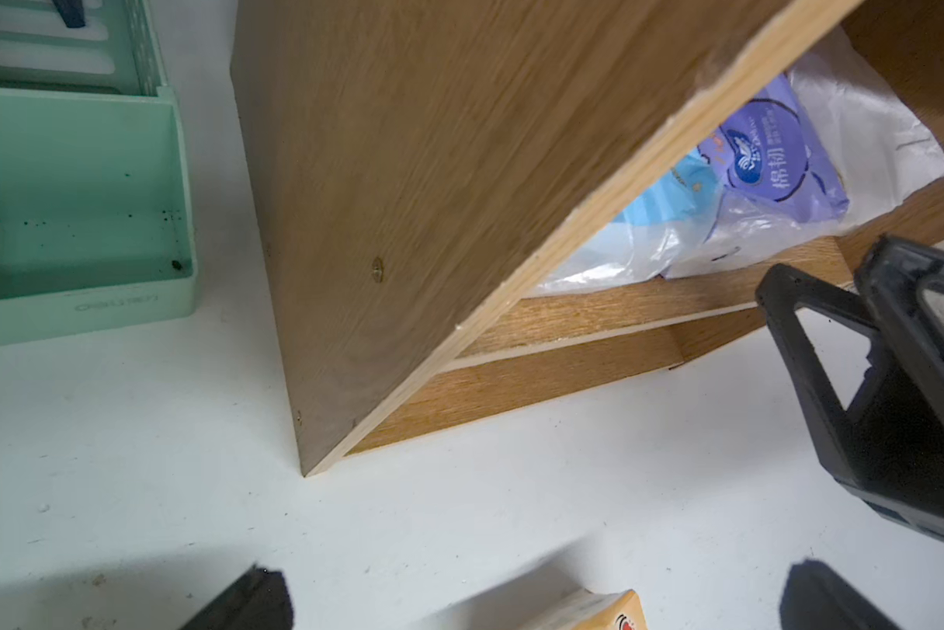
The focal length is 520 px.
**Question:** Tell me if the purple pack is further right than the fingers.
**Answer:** Yep

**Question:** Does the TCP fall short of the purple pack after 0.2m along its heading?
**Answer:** Nope

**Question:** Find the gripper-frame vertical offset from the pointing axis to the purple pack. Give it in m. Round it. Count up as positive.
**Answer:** +0.04

